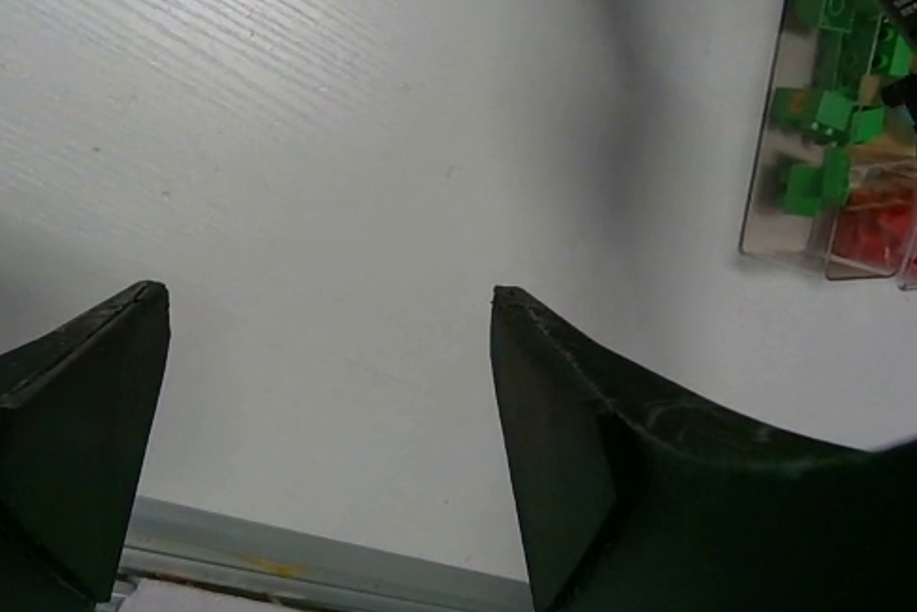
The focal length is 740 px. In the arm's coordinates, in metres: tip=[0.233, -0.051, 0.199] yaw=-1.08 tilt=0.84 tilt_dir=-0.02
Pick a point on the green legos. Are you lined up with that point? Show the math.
Green legos: pixel (829, 108)
Spot straight below the gripper: (131, 190)
Error right in the image: about 0.408 m
Error up in the image: about 0.031 m
Image right, in the arm's axes = (cos(yaw), sin(yaw)) = (cos(-1.08), sin(-1.08)) = (0.471, -0.882)
Image up, in the arm's axes = (-sin(yaw), cos(yaw)) = (0.882, 0.471)
Move = error right * image right + error up * image up = 0.408 * (0.471, -0.882) + 0.031 * (0.882, 0.471) = (0.220, -0.345) m
Target = tip + move = (0.233, -0.051) + (0.220, -0.345) = (0.453, -0.396) m
Length of the move = sqrt(0.220^2 + (-0.345)^2) = 0.409 m
Lined up (within 0.02 m)? 0.409 >= 0.02, so no
